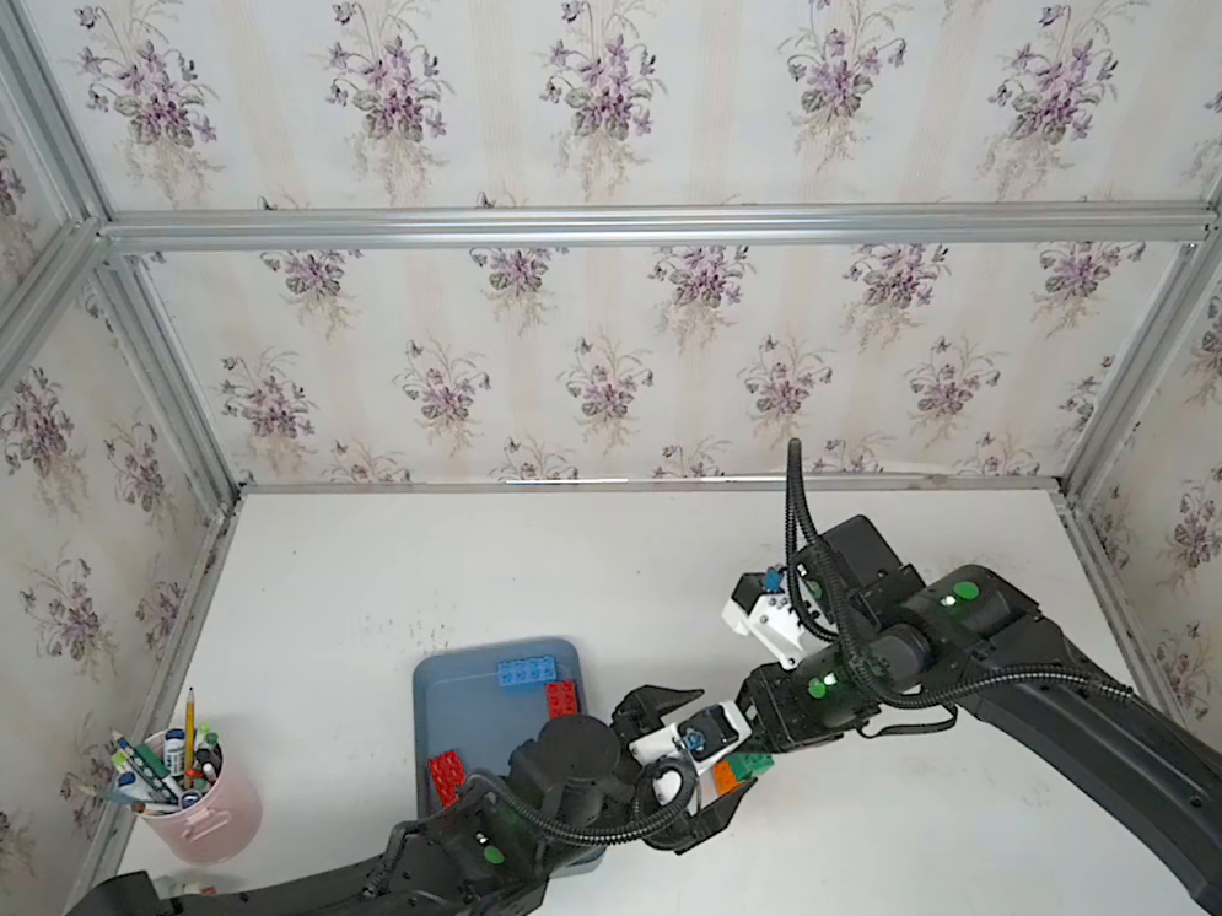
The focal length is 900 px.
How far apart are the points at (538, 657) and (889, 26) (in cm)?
73.6
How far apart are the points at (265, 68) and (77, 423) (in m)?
0.42
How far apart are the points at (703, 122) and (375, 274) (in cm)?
41.2
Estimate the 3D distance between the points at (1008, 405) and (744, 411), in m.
0.35
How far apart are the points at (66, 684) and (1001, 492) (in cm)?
117.8
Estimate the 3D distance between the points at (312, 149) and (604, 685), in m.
0.65
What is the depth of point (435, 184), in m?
0.97
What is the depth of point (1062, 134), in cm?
93.3
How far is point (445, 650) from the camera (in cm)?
107.0
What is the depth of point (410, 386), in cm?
116.0
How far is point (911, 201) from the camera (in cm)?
99.3
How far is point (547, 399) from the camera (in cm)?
118.3
